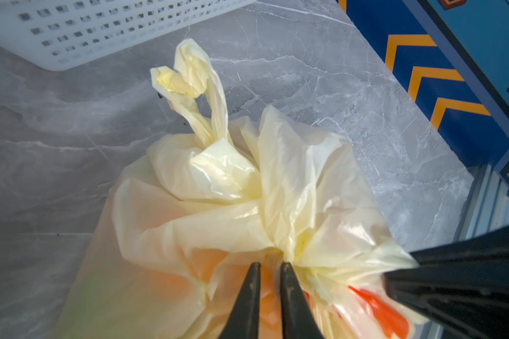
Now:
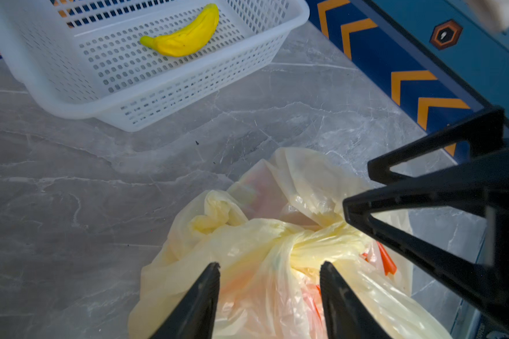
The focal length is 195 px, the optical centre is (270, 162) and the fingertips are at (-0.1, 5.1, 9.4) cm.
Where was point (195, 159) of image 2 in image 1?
[158, 118]
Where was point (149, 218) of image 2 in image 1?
[90, 197]
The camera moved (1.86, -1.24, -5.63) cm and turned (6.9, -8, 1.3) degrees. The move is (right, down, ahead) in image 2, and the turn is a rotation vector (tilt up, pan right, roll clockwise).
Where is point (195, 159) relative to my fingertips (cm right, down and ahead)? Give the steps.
Match in image 1: (158, 118)
Lens distortion: small, but non-square pixels can throw off triangulation
Depth ≈ 28.9 cm
Right of the camera = (x - centre x) * depth / focal length = (195 - 270) * 28.9 / 195 = -11.1 cm
Down from the camera = (y - centre y) * depth / focal length = (159 - 162) * 28.9 / 195 = -0.4 cm
From the fingertips = (right, down, depth) - fingertips = (-11.1, -0.4, 28.9) - (-0.1, 5.1, 9.4) = (-11.0, -5.5, 19.5) cm
Between the fingers? no
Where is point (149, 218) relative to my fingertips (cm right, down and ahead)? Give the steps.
Match in image 1: (90, 197)
Lens distortion: small
With the camera's turn undone = (90, 197) rotated by (-6.9, 8, -1.3) degrees = (132, 220)
Shift in x = 132 - 149 = -17 px
Pixels from centre = 132 - 270 = -138 px
Depth = (focal length * move right - pixels from centre * move ahead) / shift = (195 * 1.86 - (-138) * (-5.63)) / (-17) = (362.7 - 776.94) / (-17) = -414.24 / (-17) = 24.4 cm
Right of the camera ≈ -15.3 cm
Down from the camera ≈ 6.6 cm
From the fingertips = (right, down, depth) - fingertips = (-15.3, 6.6, 24.4) - (-0.1, 5.1, 9.4) = (-15.2, 1.5, 15.0) cm
Between the fingers? no
